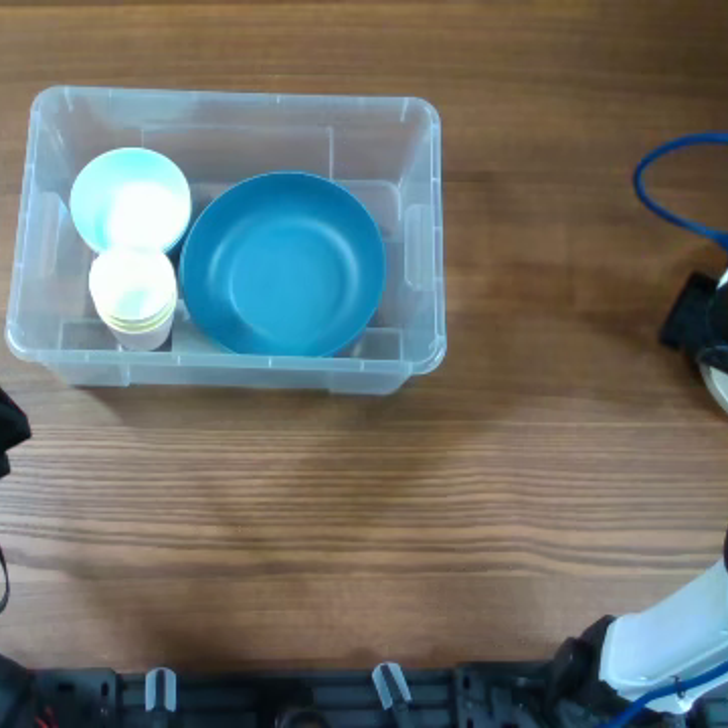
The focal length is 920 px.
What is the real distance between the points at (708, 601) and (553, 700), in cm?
21.4
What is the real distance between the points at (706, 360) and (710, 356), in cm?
1.1
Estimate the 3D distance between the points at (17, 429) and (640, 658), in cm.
45.2
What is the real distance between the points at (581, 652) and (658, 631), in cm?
9.9
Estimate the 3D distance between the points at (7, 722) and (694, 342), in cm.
65.8
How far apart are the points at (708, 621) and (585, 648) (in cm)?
17.1
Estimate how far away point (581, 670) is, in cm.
70.5
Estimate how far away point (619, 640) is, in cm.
67.0
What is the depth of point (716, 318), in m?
0.763
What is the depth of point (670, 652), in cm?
60.0
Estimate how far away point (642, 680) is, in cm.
64.4
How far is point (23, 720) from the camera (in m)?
0.704
